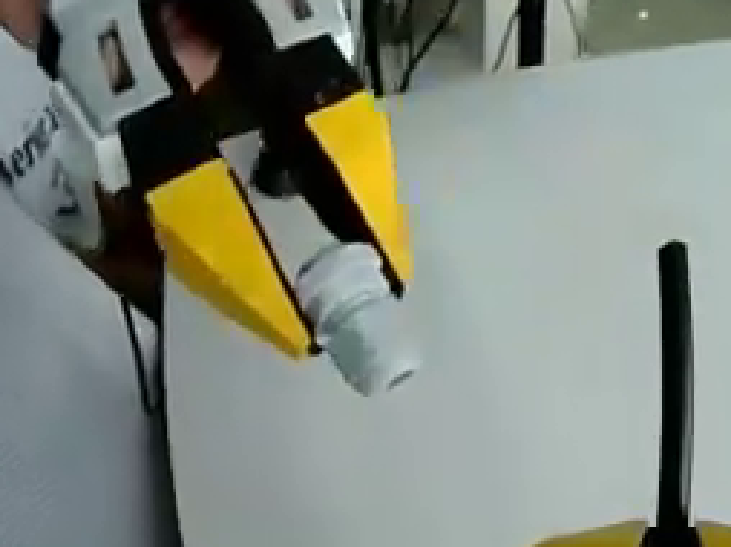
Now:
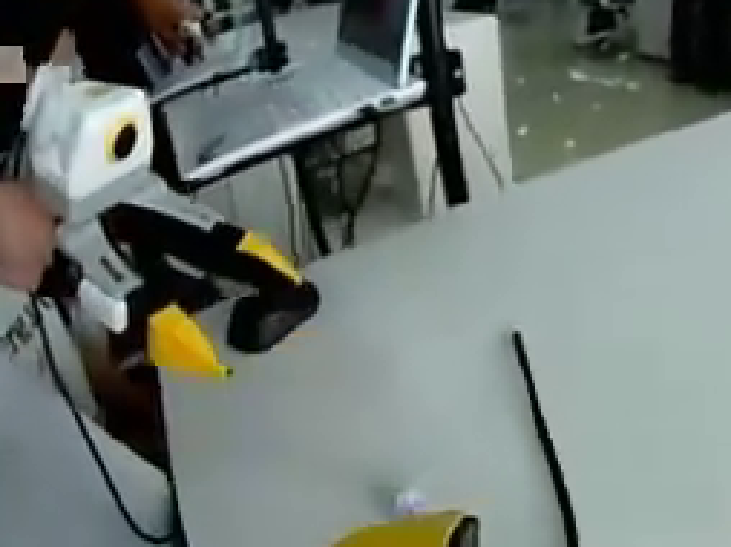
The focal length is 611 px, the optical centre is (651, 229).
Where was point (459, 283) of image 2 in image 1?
[520, 157]
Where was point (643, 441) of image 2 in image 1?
[694, 388]
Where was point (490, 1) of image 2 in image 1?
out of view
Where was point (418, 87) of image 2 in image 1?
out of view
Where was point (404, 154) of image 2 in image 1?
out of view
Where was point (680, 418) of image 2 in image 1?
out of view
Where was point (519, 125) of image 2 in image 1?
out of view
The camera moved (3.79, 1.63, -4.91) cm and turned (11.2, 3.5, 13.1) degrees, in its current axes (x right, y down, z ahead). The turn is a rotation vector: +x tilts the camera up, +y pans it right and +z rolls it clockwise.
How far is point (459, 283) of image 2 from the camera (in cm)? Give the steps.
Match in image 1: (520, 157)
Lens distortion: too large to triangulate
Depth by eye ~ 53.3 cm
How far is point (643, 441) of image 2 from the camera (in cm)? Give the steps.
Match in image 1: (694, 388)
Lens distortion: too large to triangulate
Depth by eye ~ 36.9 cm
